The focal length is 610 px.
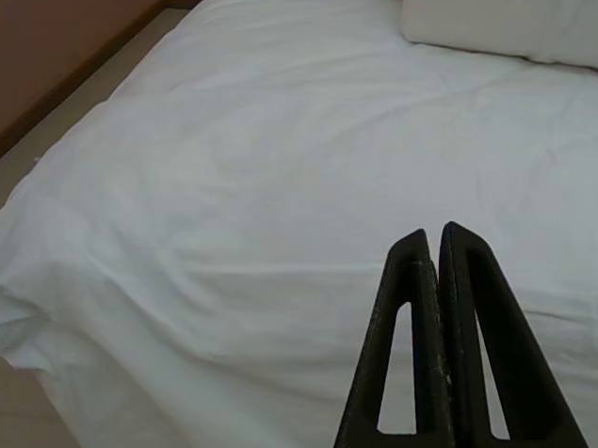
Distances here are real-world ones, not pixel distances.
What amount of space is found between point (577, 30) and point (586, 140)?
111mm

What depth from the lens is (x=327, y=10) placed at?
2.049 ft

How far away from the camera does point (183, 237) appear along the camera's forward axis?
1.200 ft

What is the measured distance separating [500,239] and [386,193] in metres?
0.07

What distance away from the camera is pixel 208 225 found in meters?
0.37

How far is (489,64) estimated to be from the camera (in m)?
0.50

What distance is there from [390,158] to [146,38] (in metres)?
2.09

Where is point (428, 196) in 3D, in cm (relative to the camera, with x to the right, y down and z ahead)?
(7.6, -1.6, 35.8)

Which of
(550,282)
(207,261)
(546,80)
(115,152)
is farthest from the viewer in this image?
(546,80)

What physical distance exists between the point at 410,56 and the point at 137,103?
219 millimetres

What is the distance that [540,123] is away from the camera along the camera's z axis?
1.360ft

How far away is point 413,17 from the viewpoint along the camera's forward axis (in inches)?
21.30

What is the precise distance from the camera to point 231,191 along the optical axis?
1.243 feet

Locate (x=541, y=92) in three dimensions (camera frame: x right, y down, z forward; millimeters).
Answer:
(183, -99, 455)

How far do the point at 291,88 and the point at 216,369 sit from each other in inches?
8.15

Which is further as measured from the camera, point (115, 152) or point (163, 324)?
point (115, 152)

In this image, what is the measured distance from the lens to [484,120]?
1.377 feet

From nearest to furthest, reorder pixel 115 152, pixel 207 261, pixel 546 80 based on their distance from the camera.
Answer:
1. pixel 207 261
2. pixel 115 152
3. pixel 546 80

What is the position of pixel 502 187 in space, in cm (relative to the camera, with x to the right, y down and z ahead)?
(12.1, -2.2, 35.8)

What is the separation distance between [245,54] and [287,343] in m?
0.27

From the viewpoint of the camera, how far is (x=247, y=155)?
15.58 inches

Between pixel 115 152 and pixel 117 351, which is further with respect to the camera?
pixel 115 152

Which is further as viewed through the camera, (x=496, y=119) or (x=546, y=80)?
(x=546, y=80)
